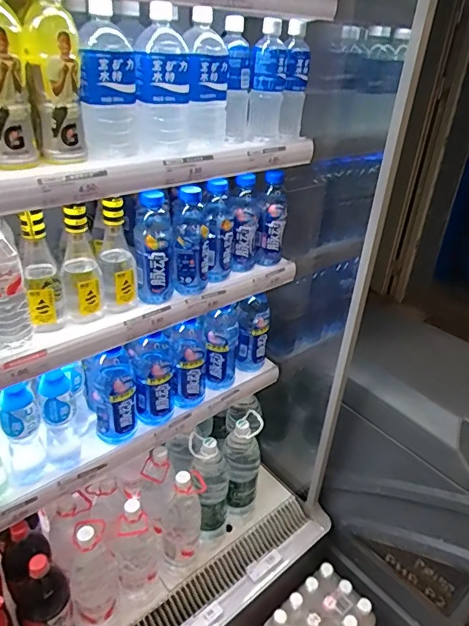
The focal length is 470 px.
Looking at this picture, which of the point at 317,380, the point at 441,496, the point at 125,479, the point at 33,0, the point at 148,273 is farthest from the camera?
the point at 317,380

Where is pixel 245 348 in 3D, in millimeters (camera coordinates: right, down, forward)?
(29, 89, 1202)

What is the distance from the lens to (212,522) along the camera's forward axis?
1188 millimetres

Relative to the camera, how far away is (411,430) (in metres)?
1.099

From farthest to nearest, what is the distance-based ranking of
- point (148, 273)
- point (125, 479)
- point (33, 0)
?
point (125, 479) > point (148, 273) > point (33, 0)

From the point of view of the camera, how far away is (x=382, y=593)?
1.263m

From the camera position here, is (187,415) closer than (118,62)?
No

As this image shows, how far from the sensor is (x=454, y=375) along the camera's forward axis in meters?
1.115

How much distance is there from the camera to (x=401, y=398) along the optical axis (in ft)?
3.620

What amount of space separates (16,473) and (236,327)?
555 millimetres

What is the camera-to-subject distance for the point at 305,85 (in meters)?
0.897

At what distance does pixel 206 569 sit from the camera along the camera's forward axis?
121.6cm

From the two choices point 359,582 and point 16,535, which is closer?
point 16,535

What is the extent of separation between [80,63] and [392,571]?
1.325m

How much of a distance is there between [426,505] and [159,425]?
0.661m

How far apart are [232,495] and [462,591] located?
56.6 cm

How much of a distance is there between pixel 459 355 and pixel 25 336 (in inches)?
37.71

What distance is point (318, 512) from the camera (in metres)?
1.360

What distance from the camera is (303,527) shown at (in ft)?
4.414

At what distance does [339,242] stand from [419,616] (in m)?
0.964

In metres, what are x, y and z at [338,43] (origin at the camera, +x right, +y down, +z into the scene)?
(0.208, -0.540, 0.918)

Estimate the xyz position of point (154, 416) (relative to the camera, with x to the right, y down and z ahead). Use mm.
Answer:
(-179, 229, 1055)

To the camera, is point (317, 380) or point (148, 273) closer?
point (148, 273)
